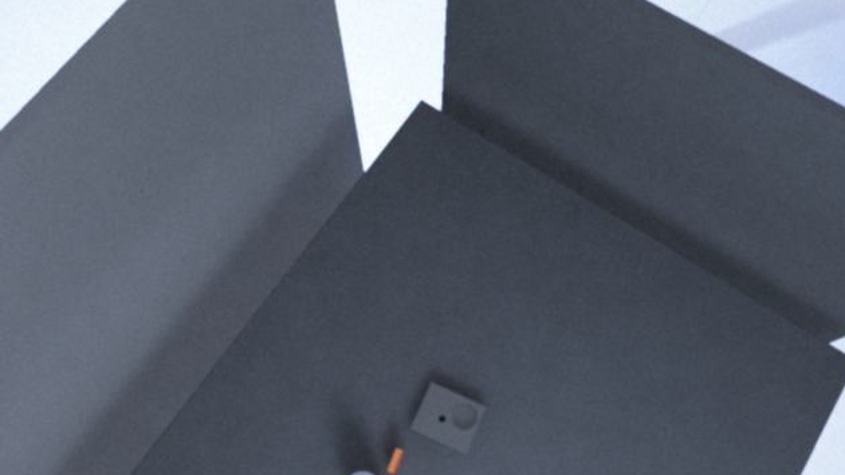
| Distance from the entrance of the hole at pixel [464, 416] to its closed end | 12 mm |
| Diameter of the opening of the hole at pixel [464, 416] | 37 mm |
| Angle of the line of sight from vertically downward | 21° |
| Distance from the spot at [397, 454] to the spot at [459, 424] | 107 mm |
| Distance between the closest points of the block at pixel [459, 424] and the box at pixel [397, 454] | 33 mm |
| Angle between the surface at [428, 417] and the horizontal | 0° |
